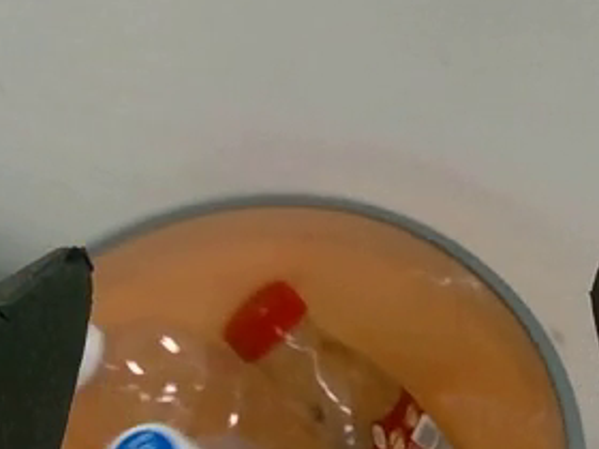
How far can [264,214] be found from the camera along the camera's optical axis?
0.40 metres

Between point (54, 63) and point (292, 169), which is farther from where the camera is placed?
point (54, 63)

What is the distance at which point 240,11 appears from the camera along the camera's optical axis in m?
0.42

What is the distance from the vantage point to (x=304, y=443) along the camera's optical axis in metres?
0.40

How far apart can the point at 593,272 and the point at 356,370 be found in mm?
130

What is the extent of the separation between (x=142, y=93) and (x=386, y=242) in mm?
190

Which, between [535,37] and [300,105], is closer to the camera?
[535,37]

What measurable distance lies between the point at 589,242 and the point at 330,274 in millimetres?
129

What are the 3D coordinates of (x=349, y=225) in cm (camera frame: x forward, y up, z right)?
(39.7, 0.0, 2.4)

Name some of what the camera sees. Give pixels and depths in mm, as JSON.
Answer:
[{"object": "brownish red-capped bottle", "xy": [377, 415], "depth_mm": 413}]

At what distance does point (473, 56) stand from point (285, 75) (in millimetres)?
106

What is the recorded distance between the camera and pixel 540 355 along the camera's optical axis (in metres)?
0.33

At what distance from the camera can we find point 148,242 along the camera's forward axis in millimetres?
387

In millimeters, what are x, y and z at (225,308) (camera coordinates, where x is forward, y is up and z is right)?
(421, -41, -36)

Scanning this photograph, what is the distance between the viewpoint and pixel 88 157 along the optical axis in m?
0.56

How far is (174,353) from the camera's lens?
1.314 feet

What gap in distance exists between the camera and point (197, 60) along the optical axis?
45.8cm
